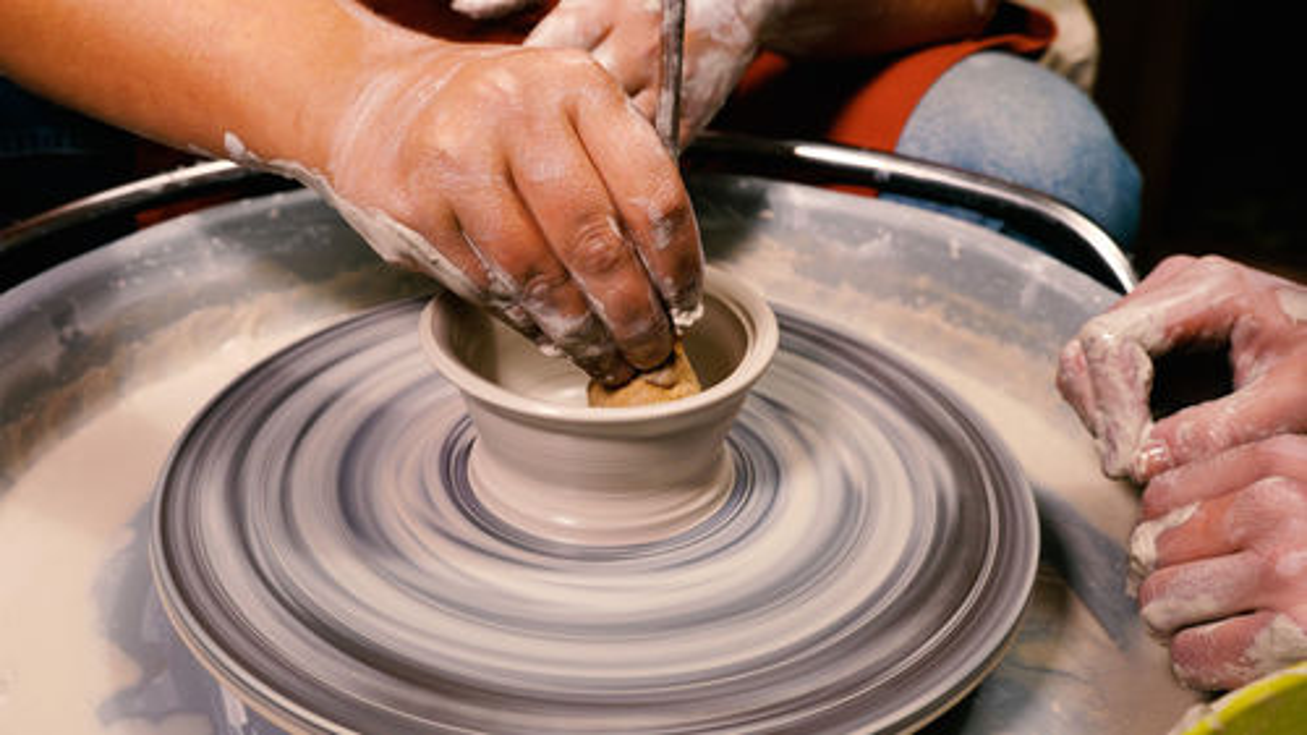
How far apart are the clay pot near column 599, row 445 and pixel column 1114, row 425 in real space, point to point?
Approximately 18.6 centimetres.
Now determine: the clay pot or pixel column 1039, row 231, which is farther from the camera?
Pixel column 1039, row 231.
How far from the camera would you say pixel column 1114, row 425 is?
Approximately 56.8 centimetres.
